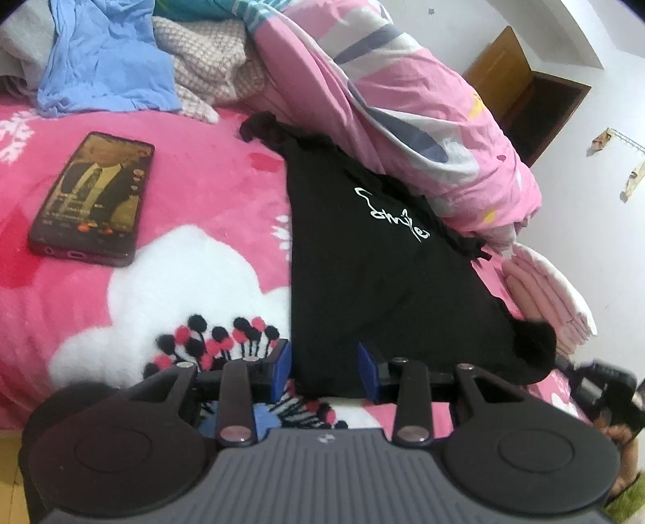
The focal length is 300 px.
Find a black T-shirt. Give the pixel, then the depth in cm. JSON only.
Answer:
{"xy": [374, 274], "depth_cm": 31.6}

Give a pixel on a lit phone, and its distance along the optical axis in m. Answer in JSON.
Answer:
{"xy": [93, 198], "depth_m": 0.157}

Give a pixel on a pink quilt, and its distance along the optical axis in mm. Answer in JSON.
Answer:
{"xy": [395, 120], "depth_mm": 505}

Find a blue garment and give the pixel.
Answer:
(105,60)

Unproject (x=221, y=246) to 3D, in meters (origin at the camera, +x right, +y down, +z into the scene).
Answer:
(-0.074, -0.020, 0.208)

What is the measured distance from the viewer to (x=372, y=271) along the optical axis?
0.32 m

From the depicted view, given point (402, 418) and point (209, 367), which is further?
point (209, 367)

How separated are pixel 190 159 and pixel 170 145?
0.115 ft

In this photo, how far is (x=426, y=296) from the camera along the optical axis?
1.162ft

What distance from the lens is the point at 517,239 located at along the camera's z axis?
5.741 ft

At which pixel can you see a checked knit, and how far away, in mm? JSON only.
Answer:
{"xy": [210, 68], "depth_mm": 367}

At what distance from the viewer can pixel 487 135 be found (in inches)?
24.11

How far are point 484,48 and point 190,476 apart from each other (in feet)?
9.95

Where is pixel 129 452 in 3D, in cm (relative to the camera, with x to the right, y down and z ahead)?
(-4.1, 3.7, 4.5)

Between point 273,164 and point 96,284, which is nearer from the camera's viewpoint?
point 96,284

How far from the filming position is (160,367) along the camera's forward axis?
13.1 cm

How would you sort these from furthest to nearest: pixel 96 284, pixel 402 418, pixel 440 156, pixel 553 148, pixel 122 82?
pixel 553 148
pixel 440 156
pixel 122 82
pixel 96 284
pixel 402 418

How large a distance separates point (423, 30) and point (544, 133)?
1314 millimetres

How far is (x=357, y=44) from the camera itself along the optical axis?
45.2cm

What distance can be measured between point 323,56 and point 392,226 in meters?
0.34

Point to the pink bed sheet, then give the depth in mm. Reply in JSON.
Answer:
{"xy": [210, 189], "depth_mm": 255}

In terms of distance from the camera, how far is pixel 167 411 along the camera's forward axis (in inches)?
2.46

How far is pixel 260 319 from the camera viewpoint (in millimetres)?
188
